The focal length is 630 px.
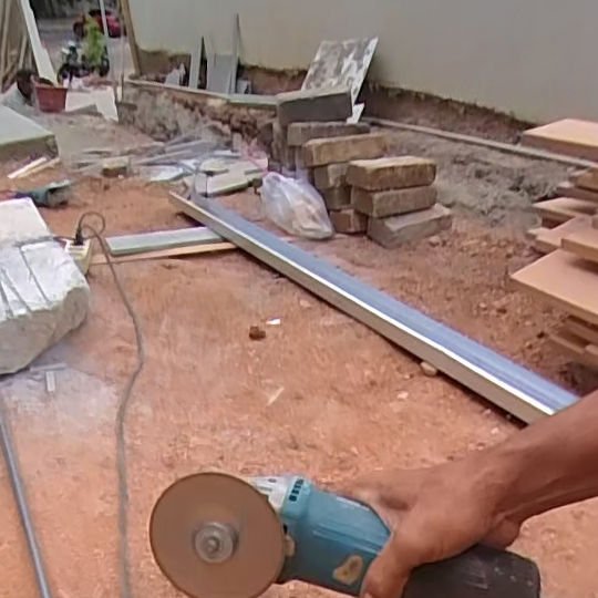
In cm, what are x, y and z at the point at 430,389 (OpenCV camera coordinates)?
(21.0, 14.4, 100.7)

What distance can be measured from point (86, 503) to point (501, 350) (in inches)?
28.14

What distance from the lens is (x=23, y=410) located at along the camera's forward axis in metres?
0.94

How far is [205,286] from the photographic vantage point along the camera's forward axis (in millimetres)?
1349

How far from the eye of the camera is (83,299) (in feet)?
3.77

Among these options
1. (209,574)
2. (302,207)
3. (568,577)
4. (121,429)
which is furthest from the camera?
(302,207)

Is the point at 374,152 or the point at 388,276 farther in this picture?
the point at 374,152

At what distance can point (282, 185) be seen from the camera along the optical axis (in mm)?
1594

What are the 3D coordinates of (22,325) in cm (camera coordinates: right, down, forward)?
(-44.3, 4.2, 100.9)

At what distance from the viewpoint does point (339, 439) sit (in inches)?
35.40

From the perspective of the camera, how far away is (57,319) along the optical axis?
1.05 meters

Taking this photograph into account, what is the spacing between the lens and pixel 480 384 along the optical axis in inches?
38.20

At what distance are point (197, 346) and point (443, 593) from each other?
2.494 feet

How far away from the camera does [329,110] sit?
5.685ft

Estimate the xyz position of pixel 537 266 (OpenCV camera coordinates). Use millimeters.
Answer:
(385, -53, 1015)

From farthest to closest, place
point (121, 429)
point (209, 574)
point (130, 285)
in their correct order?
point (130, 285)
point (121, 429)
point (209, 574)

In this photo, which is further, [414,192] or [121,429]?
[414,192]

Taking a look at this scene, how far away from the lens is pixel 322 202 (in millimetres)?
1568

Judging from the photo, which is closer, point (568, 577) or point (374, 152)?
point (568, 577)

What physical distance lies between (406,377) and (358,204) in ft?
2.06

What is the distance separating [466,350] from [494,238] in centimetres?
62.8

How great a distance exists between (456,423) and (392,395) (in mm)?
113

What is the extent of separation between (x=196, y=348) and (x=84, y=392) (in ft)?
0.69
